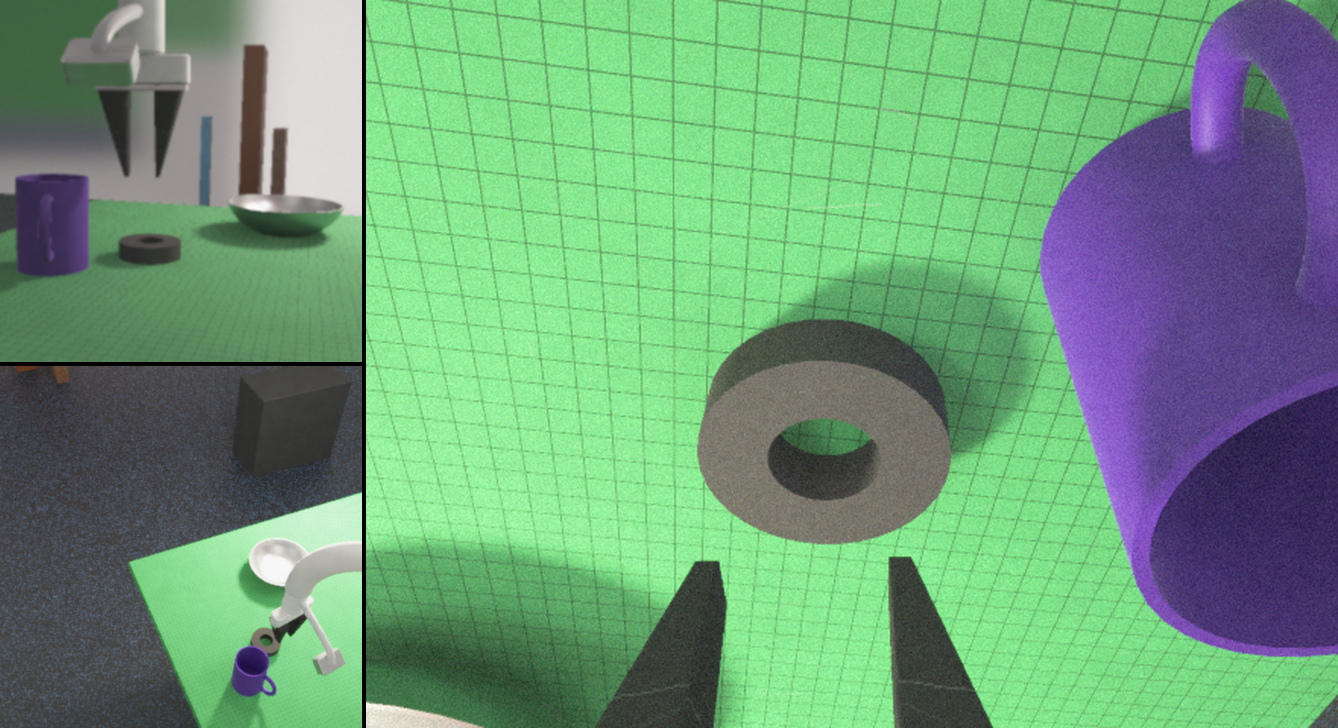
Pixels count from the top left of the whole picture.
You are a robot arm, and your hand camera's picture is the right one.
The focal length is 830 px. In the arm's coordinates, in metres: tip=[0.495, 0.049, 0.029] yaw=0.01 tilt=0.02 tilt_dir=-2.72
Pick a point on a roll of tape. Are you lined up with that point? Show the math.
Roll of tape: at (834, 387)
Where the gripper would land: (827, 281)
Offset right in the picture ≈ 0.002 m
Offset up in the picture ≈ -0.020 m
Picture right, in the arm's axes = (cos(yaw), sin(yaw)) = (cos(0.01), sin(0.01)) = (1.000, 0.010)
Picture up, in the arm's axes = (-sin(yaw), cos(yaw)) = (-0.010, 1.000)
Move = offset right × picture right + offset up × picture up = 0.002 × (1.000, 0.010) + (-0.020) × (-0.010, 1.000) = (0.002, -0.020) m
Target = tip + move = (0.495, 0.049) + (0.002, -0.020) = (0.497, 0.029) m
Length of the move = √(0.002² + (-0.020)²) = 0.02010 m
Lined up (within 0.02 m)? 0.02010 ≥ 0.02, so no
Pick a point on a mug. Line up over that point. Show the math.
Mug: at (1253, 335)
Where the gripper would land: (827, 281)
Offset right in the picture ≈ 0.071 m
Offset up in the picture ≈ 0.040 m, ignoring height (the point only appears below the landing spot because of the viewpoint)
Picture right, in the arm's axes = (cos(yaw), sin(yaw)) = (cos(0.01), sin(0.01)) = (1.000, 0.010)
Picture up, in the arm's axes = (-sin(yaw), cos(yaw)) = (-0.010, 1.000)
Move = offset right × picture right + offset up × picture up = 0.071 × (1.000, 0.010) + 0.040 × (-0.010, 1.000) = (0.071, 0.041) m
Target = tip + move = (0.495, 0.049) + (0.071, 0.041) = (0.566, 0.090) m
Length of the move = √(0.071² + 0.041²) = 0.082 m
Lined up before the move (within 0.02 m)? 0.082 ≥ 0.02, so no
